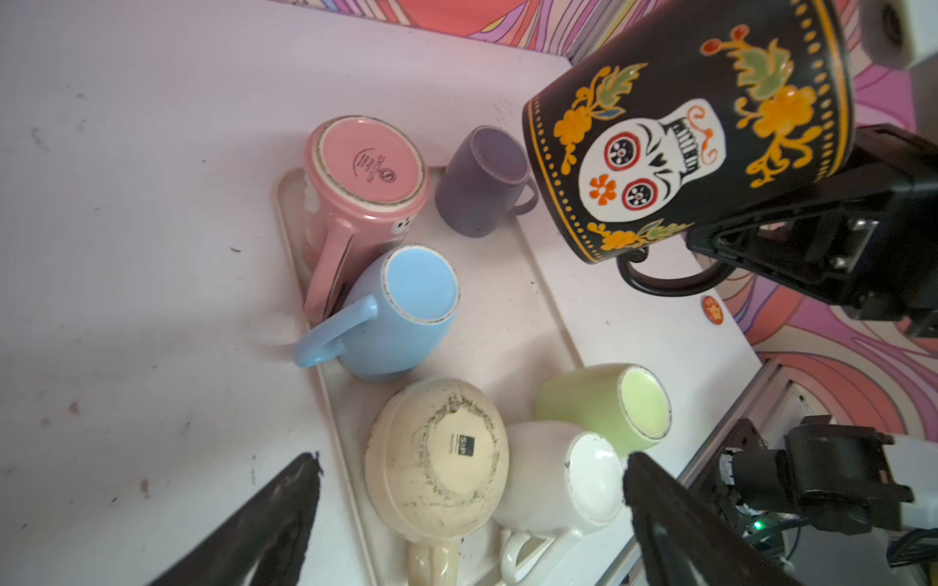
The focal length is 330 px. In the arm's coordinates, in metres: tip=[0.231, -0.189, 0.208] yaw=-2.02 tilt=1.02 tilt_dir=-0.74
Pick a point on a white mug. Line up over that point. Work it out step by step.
White mug: at (562, 499)
Where the gripper would land: (376, 478)
Gap right in the picture ~ 0.113 m
Gap up in the picture ~ -0.012 m
Picture right, in the arm's axes = (cos(yaw), sin(yaw)) = (cos(-2.02), sin(-2.02)) = (-0.434, -0.901)
Picture up, in the arm's axes = (-sin(yaw), cos(yaw)) = (0.901, -0.434)
Move = gap right * picture right + gap up * picture up = 0.113 * (-0.434, -0.901) + (-0.012) * (0.901, -0.434) = (-0.060, -0.097) m
Target = tip + move = (0.231, -0.189) + (-0.060, -0.097) = (0.171, -0.286) m
Distance to move = sqrt((-0.060)**2 + (-0.097)**2) = 0.114 m
Lined up already (within 0.02 m)? 0.114 >= 0.02, so no
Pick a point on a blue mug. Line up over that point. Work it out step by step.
Blue mug: at (392, 322)
Where the gripper would land: (376, 478)
Gap right in the picture ~ -0.007 m (measured parallel to the ground, though from here the point appears right of the landing spot)
Gap up in the picture ~ 0.082 m
Picture right, in the arm's axes = (cos(yaw), sin(yaw)) = (cos(-2.02), sin(-2.02)) = (-0.434, -0.901)
Picture up, in the arm's axes = (-sin(yaw), cos(yaw)) = (0.901, -0.434)
Move = gap right * picture right + gap up * picture up = -0.007 * (-0.434, -0.901) + 0.082 * (0.901, -0.434) = (0.077, -0.029) m
Target = tip + move = (0.231, -0.189) + (0.077, -0.029) = (0.308, -0.218) m
Distance to move = sqrt(0.077**2 + (-0.029)**2) = 0.082 m
Lined up already (within 0.02 m)? 0.082 >= 0.02, so no
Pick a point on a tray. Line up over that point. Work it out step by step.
Tray: at (506, 346)
Where the gripper would land: (376, 478)
Gap right in the picture ~ 0.136 m
Gap up in the picture ~ 0.117 m
Picture right, in the arm's axes = (cos(yaw), sin(yaw)) = (cos(-2.02), sin(-2.02)) = (-0.434, -0.901)
Picture up, in the arm's axes = (-sin(yaw), cos(yaw)) = (0.901, -0.434)
Move = gap right * picture right + gap up * picture up = 0.136 * (-0.434, -0.901) + 0.117 * (0.901, -0.434) = (0.046, -0.173) m
Target = tip + move = (0.231, -0.189) + (0.046, -0.173) = (0.277, -0.362) m
Distance to move = sqrt(0.046**2 + (-0.173)**2) = 0.179 m
Lined up already (within 0.02 m)? 0.179 >= 0.02, so no
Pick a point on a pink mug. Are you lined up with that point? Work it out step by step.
Pink mug: at (366, 194)
Where the gripper would land: (376, 478)
Gap right in the picture ~ -0.037 m
Gap up in the picture ~ 0.155 m
Picture right, in the arm's axes = (cos(yaw), sin(yaw)) = (cos(-2.02), sin(-2.02)) = (-0.434, -0.901)
Picture up, in the arm's axes = (-sin(yaw), cos(yaw)) = (0.901, -0.434)
Move = gap right * picture right + gap up * picture up = -0.037 * (-0.434, -0.901) + 0.155 * (0.901, -0.434) = (0.156, -0.034) m
Target = tip + move = (0.231, -0.189) + (0.156, -0.034) = (0.387, -0.223) m
Distance to move = sqrt(0.156**2 + (-0.034)**2) = 0.160 m
Lined up (within 0.02 m)? 0.160 >= 0.02, so no
